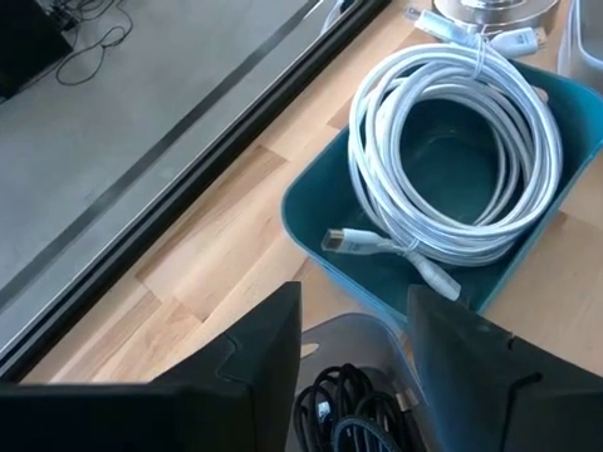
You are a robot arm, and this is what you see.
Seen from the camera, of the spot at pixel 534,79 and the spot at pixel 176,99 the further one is the spot at pixel 176,99.
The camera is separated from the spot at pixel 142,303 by 354 millimetres.
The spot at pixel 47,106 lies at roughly 2247 millimetres from the camera.
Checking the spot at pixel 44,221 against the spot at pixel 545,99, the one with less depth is the spot at pixel 545,99.
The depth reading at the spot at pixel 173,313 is 342 millimetres.
